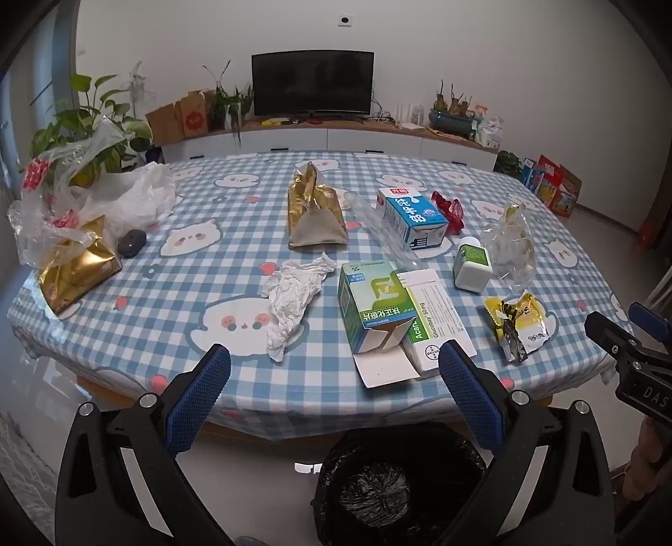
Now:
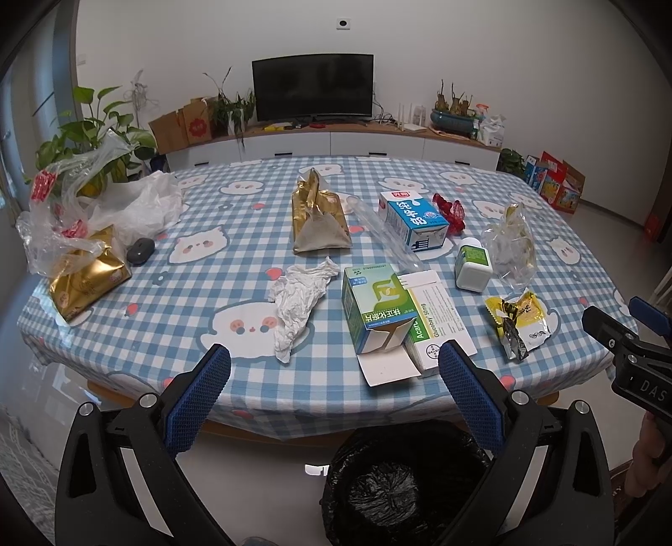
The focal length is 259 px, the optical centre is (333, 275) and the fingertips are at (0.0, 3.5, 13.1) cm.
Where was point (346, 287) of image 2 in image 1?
[343, 284]
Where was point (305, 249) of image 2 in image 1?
[301, 244]
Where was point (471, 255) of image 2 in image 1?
[471, 255]
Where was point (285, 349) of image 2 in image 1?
[279, 347]
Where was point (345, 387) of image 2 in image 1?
[340, 388]
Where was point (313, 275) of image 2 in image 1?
[309, 271]
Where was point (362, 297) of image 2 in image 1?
[360, 295]
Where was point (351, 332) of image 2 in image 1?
[347, 330]
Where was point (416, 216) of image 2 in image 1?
[415, 214]
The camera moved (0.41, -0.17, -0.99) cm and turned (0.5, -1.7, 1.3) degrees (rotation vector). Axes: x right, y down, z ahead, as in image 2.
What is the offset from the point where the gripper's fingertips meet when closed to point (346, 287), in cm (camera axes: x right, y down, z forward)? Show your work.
In image 1: (343, 284)
Lens distortion: small
With the camera's turn undone = (343, 284) rotated by (-0.5, 1.7, -1.3) degrees = (351, 286)
Shift in x = 351 - 346 = 5 px, too small to triangulate
Estimated depth ≈ 25.6 cm
Right of the camera = (x - centre x) · depth / focal length = (346 - 333) · 25.6 / 259 = 1.3 cm
Down from the camera = (y - centre y) · depth / focal length = (287 - 275) · 25.6 / 259 = 1.2 cm
From the fingertips = (right, down, depth) - fingertips = (1.3, 1.2, 25.6) - (0.0, 3.5, 13.1) = (1.3, -2.3, 12.5) cm
Between the fingers? no
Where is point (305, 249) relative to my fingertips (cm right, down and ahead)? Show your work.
In image 1: (301, 244)
Lens distortion: small
With the camera's turn undone = (301, 244) rotated by (-0.5, 1.7, -1.3) degrees = (308, 247)
Shift in x = 308 - 305 = 3 px, too small to triangulate
Estimated depth ≈ 33.4 cm
Right of the camera = (x - centre x) · depth / focal length = (305 - 333) · 33.4 / 259 = -3.6 cm
Down from the camera = (y - centre y) · depth / focal length = (249 - 275) · 33.4 / 259 = -3.4 cm
From the fingertips = (right, down, depth) - fingertips = (-3.6, -3.4, 33.4) - (0.0, 3.5, 13.1) = (-3.6, -6.9, 20.3) cm
Between the fingers? no
